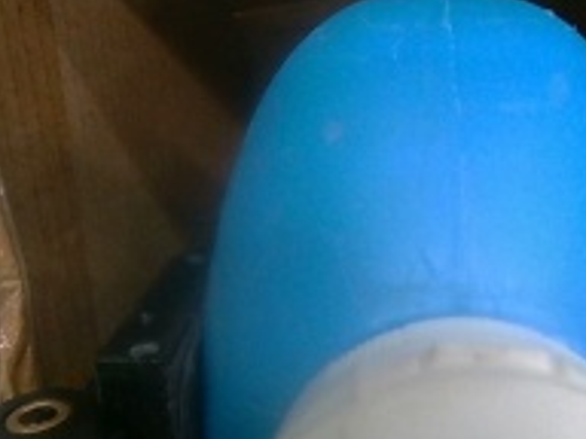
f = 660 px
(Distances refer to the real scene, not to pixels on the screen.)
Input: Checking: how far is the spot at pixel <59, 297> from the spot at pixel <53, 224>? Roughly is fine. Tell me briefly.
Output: About 16 millimetres apart.
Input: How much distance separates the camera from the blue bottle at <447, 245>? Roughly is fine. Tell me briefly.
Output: Close to 65 millimetres.
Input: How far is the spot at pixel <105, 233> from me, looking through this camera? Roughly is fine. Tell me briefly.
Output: Its depth is about 91 millimetres.
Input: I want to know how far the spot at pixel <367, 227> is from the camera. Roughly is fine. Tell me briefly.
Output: Somewhere near 67 millimetres.
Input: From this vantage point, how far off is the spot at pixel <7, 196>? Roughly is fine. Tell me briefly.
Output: I'd estimate 81 millimetres.
